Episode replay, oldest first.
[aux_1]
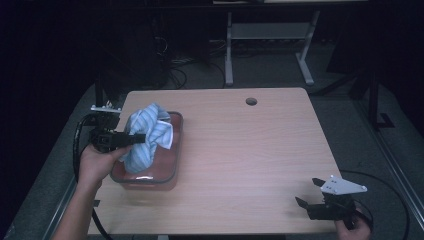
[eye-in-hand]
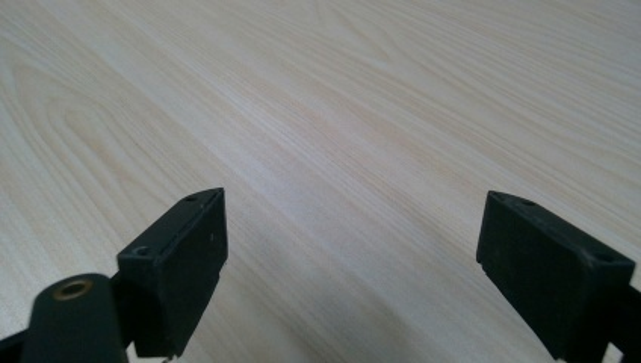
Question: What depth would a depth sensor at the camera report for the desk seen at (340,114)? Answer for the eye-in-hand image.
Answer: I'd estimate 7.5 inches.

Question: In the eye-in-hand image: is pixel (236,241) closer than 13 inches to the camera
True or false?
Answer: True

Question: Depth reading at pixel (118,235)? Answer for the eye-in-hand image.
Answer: Roughly 5.5 inches.

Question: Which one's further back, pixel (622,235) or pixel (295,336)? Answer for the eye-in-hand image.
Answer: That would be pixel (622,235).

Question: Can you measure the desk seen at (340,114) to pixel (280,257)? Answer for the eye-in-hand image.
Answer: ~3.6 inches

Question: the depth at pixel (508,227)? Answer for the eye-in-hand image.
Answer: I'd estimate 3.3 inches.

